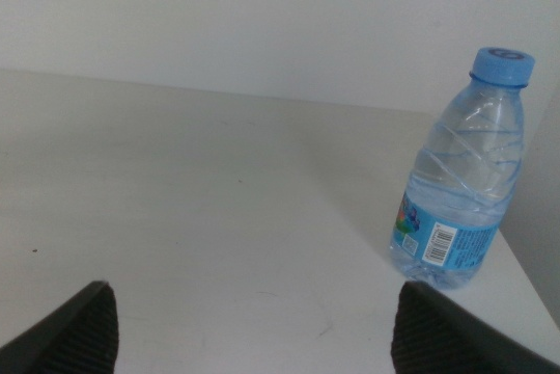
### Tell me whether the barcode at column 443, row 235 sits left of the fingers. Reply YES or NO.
NO

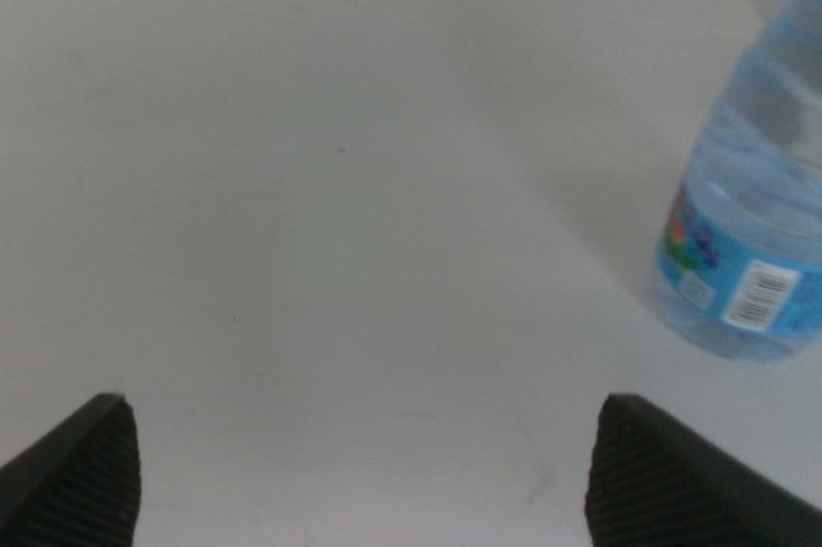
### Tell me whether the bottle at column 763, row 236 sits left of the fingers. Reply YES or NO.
NO

